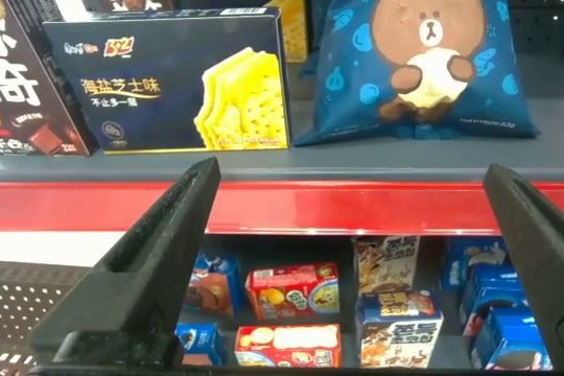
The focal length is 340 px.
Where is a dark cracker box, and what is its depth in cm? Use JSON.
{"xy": [168, 85], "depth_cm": 26.8}
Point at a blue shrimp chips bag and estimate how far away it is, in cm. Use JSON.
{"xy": [424, 68], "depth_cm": 25.8}
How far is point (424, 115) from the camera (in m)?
0.28
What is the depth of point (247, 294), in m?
0.63
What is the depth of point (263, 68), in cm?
25.8
